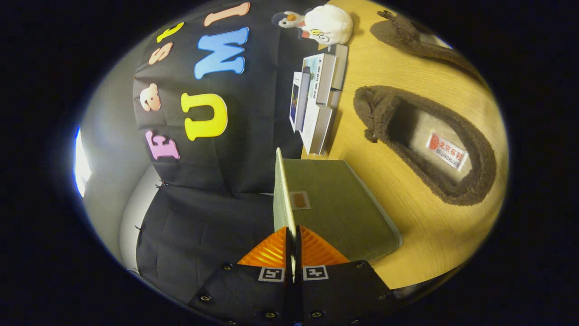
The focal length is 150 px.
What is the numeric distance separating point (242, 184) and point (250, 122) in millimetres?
536

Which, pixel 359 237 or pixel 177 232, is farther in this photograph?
pixel 177 232

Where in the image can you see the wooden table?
(416, 226)

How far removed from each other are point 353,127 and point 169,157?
122.1 centimetres

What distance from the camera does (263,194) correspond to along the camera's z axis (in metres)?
1.06

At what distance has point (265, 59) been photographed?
51.8 centimetres

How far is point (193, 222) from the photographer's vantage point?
754mm

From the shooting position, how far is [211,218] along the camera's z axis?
0.82m

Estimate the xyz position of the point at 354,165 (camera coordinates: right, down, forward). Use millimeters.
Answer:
(134, -10, 309)

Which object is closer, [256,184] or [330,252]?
[330,252]

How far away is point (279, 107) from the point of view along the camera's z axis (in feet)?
2.31

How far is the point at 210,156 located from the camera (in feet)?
2.87

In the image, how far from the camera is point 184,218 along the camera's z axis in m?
0.75

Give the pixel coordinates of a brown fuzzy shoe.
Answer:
[384, 110]

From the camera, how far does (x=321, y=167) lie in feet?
0.94

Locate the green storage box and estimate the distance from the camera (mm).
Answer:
[337, 206], 197 mm

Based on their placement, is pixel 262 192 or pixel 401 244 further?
pixel 262 192

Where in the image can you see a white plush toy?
(328,23)

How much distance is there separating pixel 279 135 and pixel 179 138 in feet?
2.25

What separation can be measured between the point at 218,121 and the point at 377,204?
2.789 feet

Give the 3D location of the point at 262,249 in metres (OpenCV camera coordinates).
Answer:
(-0.023, 0.070, 0.095)
